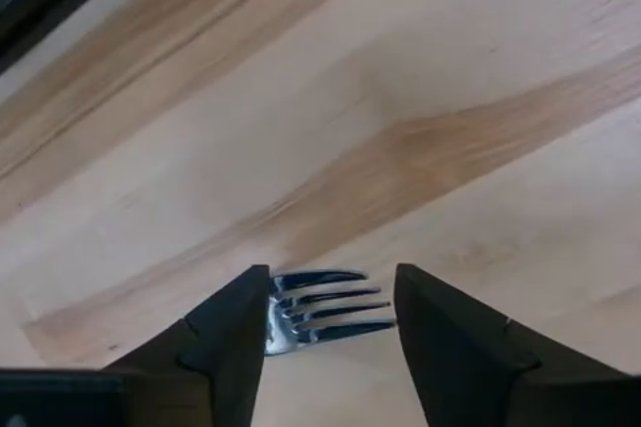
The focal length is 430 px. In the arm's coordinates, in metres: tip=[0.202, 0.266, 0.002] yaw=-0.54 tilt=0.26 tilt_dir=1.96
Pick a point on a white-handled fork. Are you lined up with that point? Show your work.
White-handled fork: at (316, 308)
Where the gripper would land: (343, 271)
Error right in the picture ≈ -0.007 m
Error up in the picture ≈ -0.011 m
Picture right, in the arm's axes = (cos(yaw), sin(yaw)) = (cos(-0.54), sin(-0.54)) = (0.858, -0.514)
Picture up, in the arm's axes = (-sin(yaw), cos(yaw)) = (0.514, 0.858)
Move = error right × picture right + error up × picture up = -0.007 × (0.858, -0.514) + (-0.011) × (0.514, 0.858) = (-0.012, -0.006) m
New position = tip + move = (0.202, 0.266) + (-0.012, -0.006) = (0.190, 0.260) m
Length of the move = √((-0.012)² + (-0.006)²) = 0.013 m
Lined up (within 0.02 m)? 0.013 < 0.02, so yes
